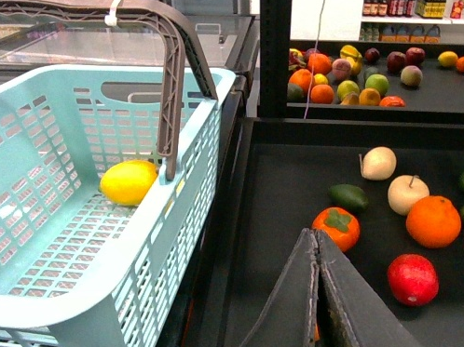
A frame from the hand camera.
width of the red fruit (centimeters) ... 7.4
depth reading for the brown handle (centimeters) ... 26.4
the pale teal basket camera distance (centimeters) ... 18.1
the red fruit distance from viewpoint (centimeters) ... 56.3
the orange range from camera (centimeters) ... 67.2
